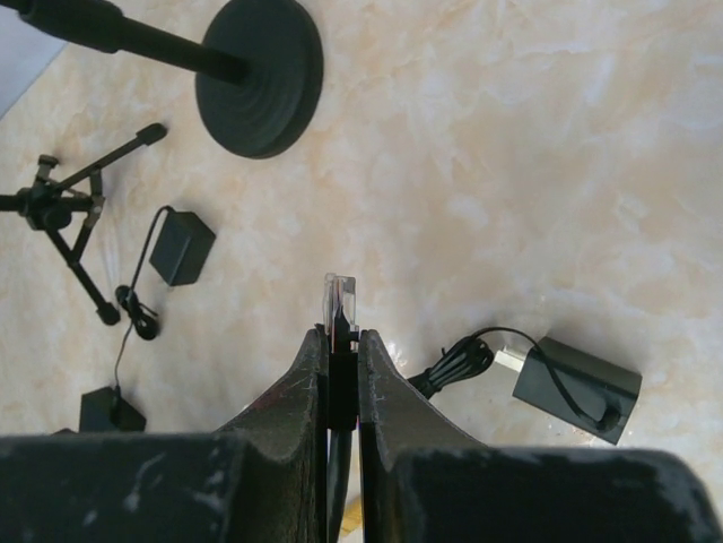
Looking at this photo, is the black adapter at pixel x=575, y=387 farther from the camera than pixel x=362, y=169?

No.

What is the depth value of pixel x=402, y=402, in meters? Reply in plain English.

The z-distance from the camera to pixel x=402, y=402 is 0.090 m.

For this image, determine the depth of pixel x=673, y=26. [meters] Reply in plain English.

Along the camera's viewing axis, pixel x=673, y=26 is 0.214 m out.

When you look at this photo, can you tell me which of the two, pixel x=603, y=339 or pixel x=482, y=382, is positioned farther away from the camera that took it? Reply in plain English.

For pixel x=603, y=339 versus pixel x=482, y=382, the deeper object is pixel x=482, y=382.

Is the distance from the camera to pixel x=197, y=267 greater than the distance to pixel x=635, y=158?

Yes.

